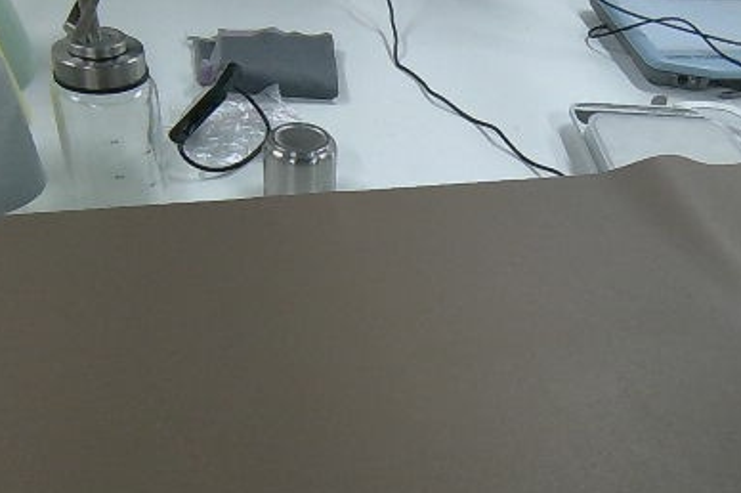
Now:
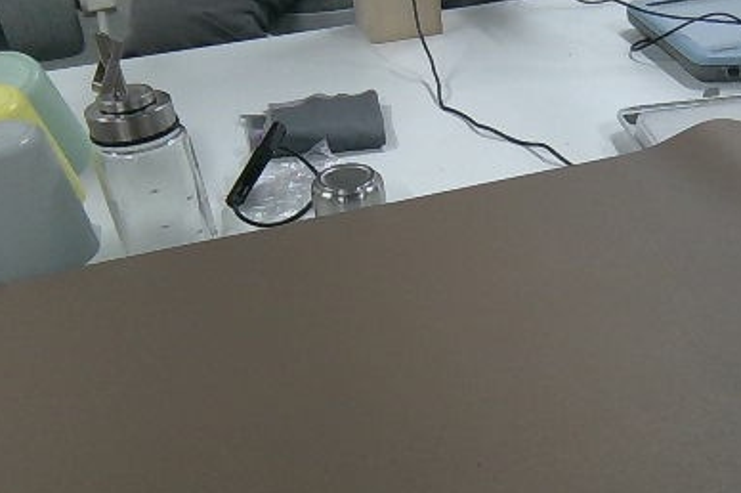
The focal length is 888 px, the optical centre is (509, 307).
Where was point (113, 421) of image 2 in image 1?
[68, 397]
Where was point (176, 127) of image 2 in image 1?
[145, 79]
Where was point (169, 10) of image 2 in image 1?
out of view
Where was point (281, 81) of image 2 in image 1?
[233, 2]
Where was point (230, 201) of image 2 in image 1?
[174, 137]
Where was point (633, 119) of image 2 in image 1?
[584, 117]
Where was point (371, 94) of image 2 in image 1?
[326, 38]
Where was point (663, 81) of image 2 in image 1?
[615, 75]
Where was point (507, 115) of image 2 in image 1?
[460, 85]
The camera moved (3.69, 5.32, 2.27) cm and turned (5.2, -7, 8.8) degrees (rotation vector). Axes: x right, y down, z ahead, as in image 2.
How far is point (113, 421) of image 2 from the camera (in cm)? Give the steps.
Match in image 1: (68, 397)
Lens distortion: small
Corrected for the turn = (68, 397) rotated by (-5.2, 7, -8.8) degrees = (214, 529)
Disparity in y = 529 − 421 = 108 px
Pixels from centre = 529 − 307 = 222 px
Depth = (focal length × move down − pixels from centre × move ahead) / disparity = (888 × 5.32 − 222 × 2.27) / 108 = (4724.16 − 503.94) / 108 = 4220.22 / 108 = 39.1 cm
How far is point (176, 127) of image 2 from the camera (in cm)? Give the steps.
Match in image 1: (145, 79)
Lens distortion: small
Corrected for the turn = (145, 79) rotated by (-5.2, 7, -8.8) degrees = (248, 217)
Disparity in y = 217 − 127 = 90 px
Pixels from centre = 217 − 307 = -90 px
Depth = (focal length × move down − pixels from centre × move ahead) / disparity = (888 × 5.32 − (-90) × 2.27) / 90 = (4724.16 − (-204.3)) / 90 = 4928.46 / 90 = 54.8 cm
